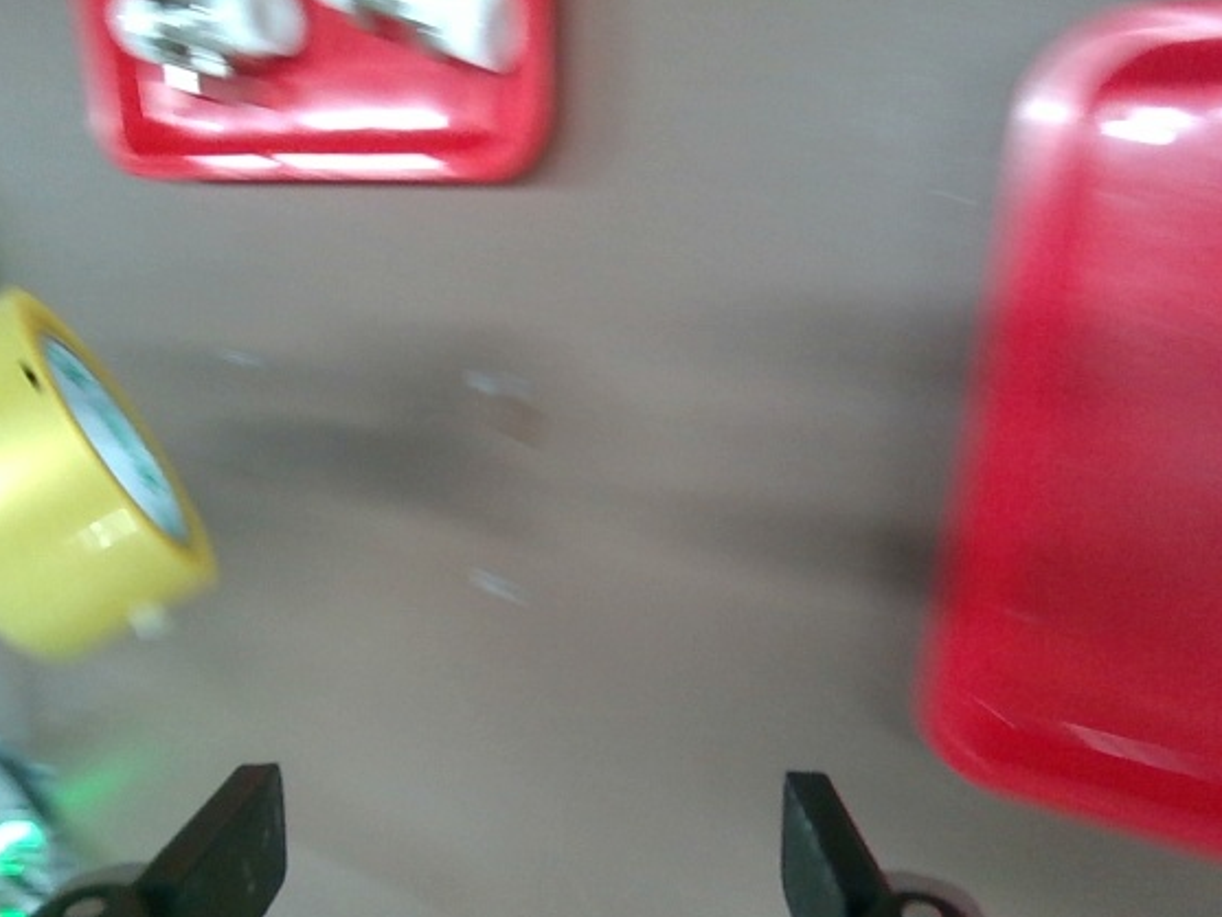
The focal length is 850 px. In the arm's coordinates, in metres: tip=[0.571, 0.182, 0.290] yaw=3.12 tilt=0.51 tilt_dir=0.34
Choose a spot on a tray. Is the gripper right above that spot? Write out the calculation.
Tray: pixel (1139, 455)
Going straight down, the gripper lands at: (846, 444)
Error right in the image ~ 0.123 m
Error up in the image ~ 0.009 m
Image right, in the arm's axes = (cos(yaw), sin(yaw)) = (cos(3.12), sin(3.12)) = (-1.000, 0.022)
Image up, in the arm's axes = (-sin(yaw), cos(yaw)) = (-0.022, -1.000)
Move = error right * image right + error up * image up = 0.123 * (-1.000, 0.022) + 0.009 * (-0.022, -1.000) = (-0.123, -0.006) m
New position = tip + move = (0.571, 0.182) + (-0.123, -0.006) = (0.448, 0.176) m
Length of the move = sqrt((-0.123)**2 + (-0.006)**2) = 0.123 m
Lined up (within 0.02 m)? 0.123 >= 0.02, so no
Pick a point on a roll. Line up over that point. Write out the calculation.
Roll: pixel (20, 479)
Going straight down, the gripper lands at: (846, 444)
Error right in the image ~ -0.202 m
Error up in the image ~ 0.032 m, after correcting for the viewing angle (in raw pixels, the point is below the landing spot)
Image right, in the arm's axes = (cos(yaw), sin(yaw)) = (cos(3.12), sin(3.12)) = (-1.000, 0.022)
Image up, in the arm's axes = (-sin(yaw), cos(yaw)) = (-0.022, -1.000)
Move = error right * image right + error up * image up = -0.202 * (-1.000, 0.022) + 0.032 * (-0.022, -1.000) = (0.201, -0.036) m
New position = tip + move = (0.571, 0.182) + (0.201, -0.036) = (0.772, 0.146) m
Length of the move = sqrt(0.201**2 + (-0.036)**2) = 0.204 m
Lined up already (within 0.02 m)? 0.204 >= 0.02, so no
